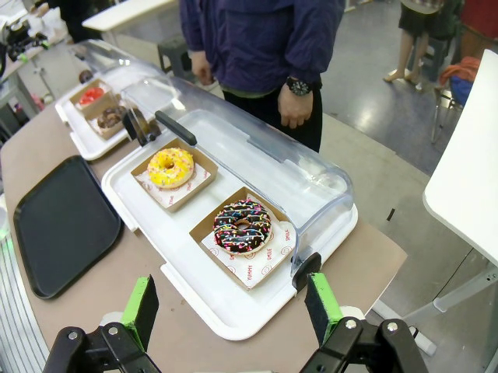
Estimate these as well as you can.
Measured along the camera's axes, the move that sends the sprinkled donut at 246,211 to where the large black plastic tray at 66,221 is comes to 40.3 centimeters to the left, 3.5 centimeters down and 8.4 centimeters forward.
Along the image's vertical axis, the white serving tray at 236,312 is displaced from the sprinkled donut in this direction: down.
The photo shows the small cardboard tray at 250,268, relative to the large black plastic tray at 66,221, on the right.
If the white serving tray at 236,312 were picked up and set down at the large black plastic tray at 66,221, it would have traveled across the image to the left.
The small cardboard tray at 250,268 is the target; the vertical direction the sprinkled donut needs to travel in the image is down.
